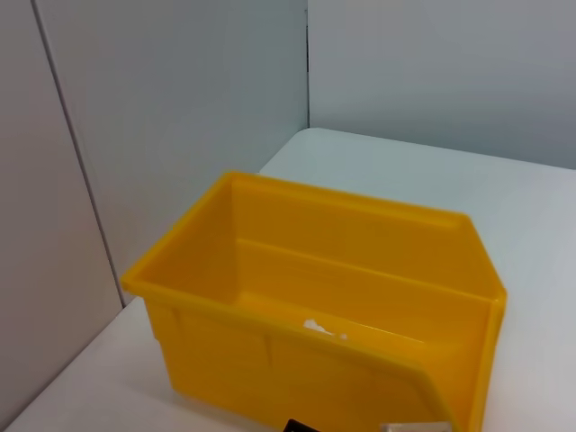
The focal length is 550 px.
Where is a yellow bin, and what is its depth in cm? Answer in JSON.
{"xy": [315, 359], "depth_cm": 30.5}
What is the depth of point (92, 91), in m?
0.394
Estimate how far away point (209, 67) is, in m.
0.525
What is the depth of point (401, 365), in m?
0.271
